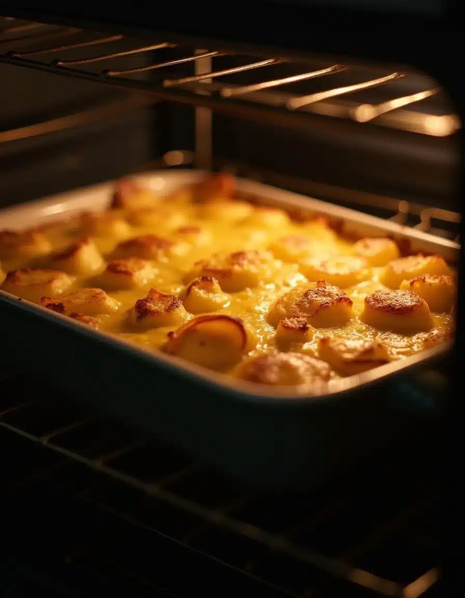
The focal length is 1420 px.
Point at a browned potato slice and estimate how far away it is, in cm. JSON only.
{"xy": [286, 370], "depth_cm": 76.7}
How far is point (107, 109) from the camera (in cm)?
106.9
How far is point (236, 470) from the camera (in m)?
0.73
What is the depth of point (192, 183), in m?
1.10
